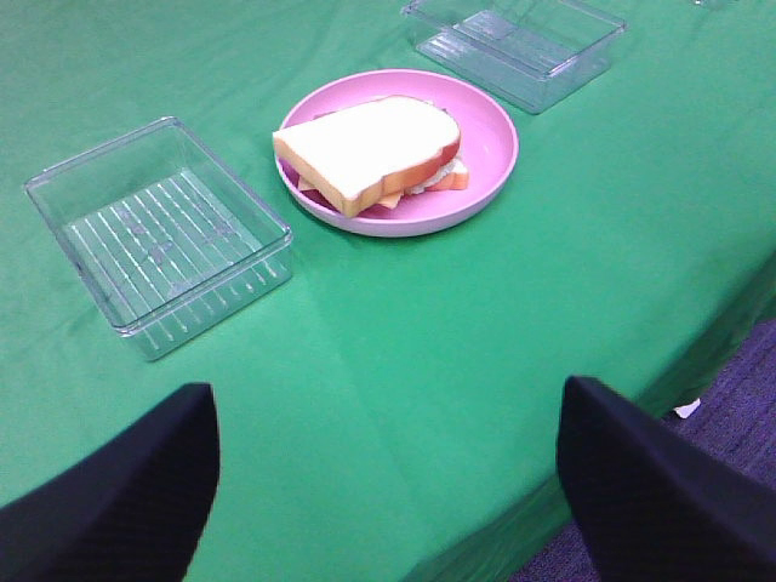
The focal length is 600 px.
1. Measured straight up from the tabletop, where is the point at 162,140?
roughly 1.3 inches
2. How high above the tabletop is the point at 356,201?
roughly 2.0 inches
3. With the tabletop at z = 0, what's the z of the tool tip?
roughly 9.7 inches
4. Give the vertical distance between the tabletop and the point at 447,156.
roughly 1.6 inches
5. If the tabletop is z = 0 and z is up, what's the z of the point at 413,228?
roughly 0.7 inches
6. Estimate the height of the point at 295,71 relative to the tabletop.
roughly 0.0 inches
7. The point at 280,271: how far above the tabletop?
roughly 0.7 inches
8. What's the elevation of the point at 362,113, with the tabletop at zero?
roughly 1.8 inches
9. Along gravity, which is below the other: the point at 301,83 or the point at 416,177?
the point at 301,83
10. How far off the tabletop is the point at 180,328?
roughly 0.8 inches
